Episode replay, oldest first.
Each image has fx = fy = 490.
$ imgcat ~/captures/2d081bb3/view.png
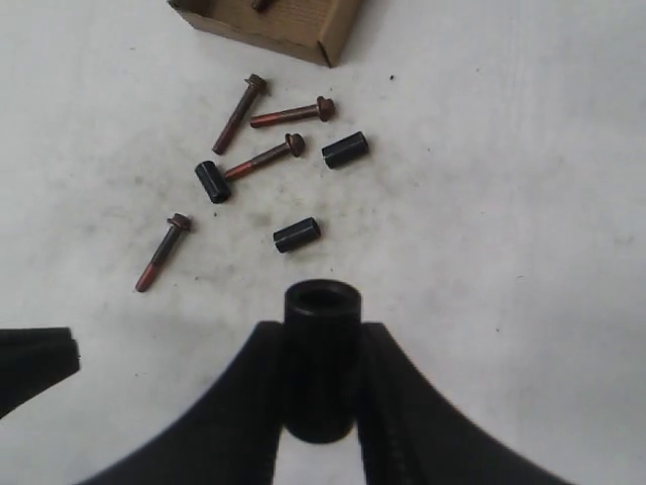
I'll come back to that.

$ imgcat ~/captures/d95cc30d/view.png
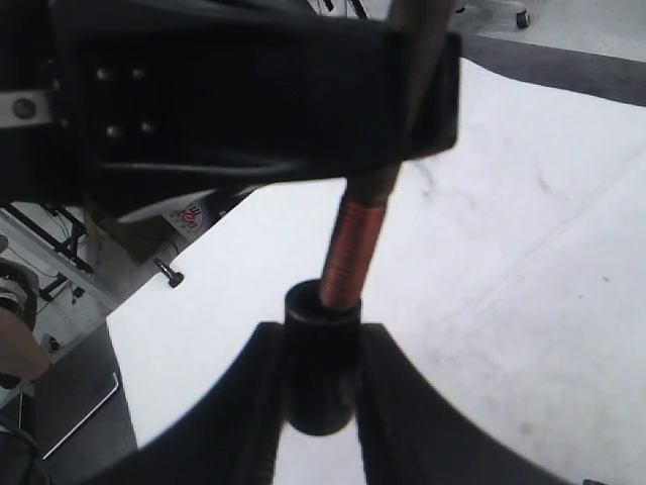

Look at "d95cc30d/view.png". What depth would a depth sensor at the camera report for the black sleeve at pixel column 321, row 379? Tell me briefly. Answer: I'd say 11.0 centimeters.
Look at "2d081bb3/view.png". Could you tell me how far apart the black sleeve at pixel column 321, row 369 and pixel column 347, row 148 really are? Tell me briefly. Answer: It comes to 28.4 centimeters.
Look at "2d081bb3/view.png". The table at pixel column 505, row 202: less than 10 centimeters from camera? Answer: no
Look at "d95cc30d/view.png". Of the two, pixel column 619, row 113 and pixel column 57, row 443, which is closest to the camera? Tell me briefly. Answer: Pixel column 619, row 113, by the look of it.
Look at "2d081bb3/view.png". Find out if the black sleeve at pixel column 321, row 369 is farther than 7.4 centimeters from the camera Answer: yes
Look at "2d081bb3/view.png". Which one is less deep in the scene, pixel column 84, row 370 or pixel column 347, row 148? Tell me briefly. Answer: Looks like pixel column 347, row 148.
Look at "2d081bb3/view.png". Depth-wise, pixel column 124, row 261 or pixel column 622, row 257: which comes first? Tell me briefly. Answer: Going with pixel column 622, row 257.
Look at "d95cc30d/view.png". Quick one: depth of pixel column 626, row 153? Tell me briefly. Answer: Somewhere near 45.6 centimeters.
